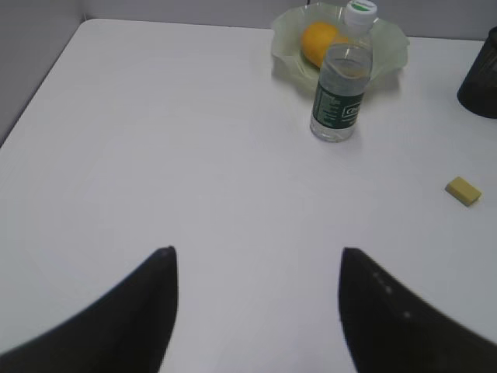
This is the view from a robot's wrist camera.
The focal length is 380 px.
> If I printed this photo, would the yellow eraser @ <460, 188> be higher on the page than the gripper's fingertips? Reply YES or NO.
YES.
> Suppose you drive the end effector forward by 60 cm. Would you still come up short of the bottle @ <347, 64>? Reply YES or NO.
NO
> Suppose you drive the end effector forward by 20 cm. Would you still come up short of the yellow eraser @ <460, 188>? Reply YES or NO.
YES
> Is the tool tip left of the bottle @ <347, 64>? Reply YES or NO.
YES
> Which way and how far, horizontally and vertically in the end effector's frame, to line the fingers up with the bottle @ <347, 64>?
You'd move 10.6 cm right and 3.3 cm up.
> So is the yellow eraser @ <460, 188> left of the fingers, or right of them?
The yellow eraser @ <460, 188>? right.
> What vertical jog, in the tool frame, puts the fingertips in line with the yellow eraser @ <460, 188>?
The gripper should go 10.4 cm down.
